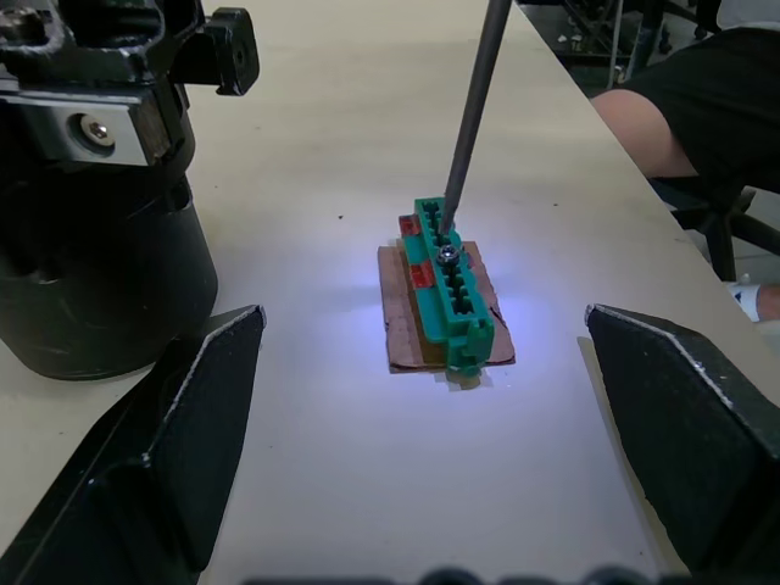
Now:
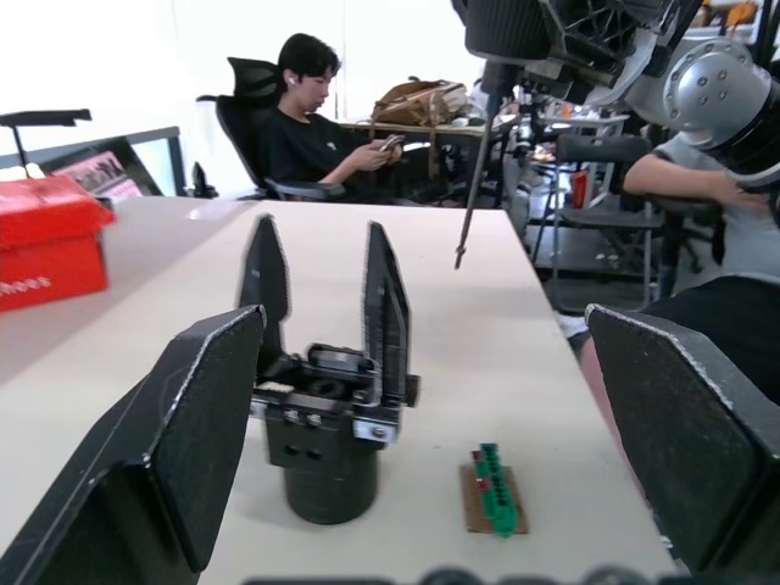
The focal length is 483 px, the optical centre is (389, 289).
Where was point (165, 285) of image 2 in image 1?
out of view
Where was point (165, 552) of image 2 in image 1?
on the gripper
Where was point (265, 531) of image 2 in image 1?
out of view
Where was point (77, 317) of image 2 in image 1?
out of view
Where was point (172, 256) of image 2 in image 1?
out of view
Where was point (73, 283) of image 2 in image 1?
out of view
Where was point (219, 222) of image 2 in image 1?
out of view
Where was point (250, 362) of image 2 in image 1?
on the gripper
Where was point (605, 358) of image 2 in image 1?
on the gripper
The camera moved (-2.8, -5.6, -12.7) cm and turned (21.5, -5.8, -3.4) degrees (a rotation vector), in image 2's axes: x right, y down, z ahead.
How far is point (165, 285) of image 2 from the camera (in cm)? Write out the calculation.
Same point in image 1: out of view, so can't triangulate
Depth ≈ 47.4 cm
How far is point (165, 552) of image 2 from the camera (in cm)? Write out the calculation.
Same point in image 1: it moves with the camera, so can't triangulate
Depth ≈ 6.3 cm
